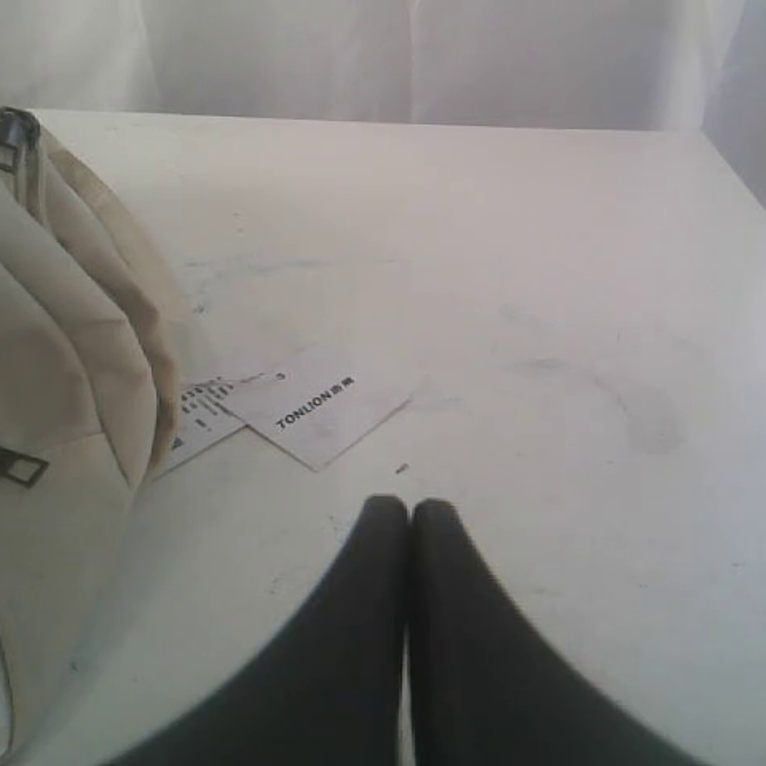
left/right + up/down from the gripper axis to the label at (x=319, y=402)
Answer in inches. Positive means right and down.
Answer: (-1.6, 3.5)
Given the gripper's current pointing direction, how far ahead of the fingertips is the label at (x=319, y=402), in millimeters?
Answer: 251
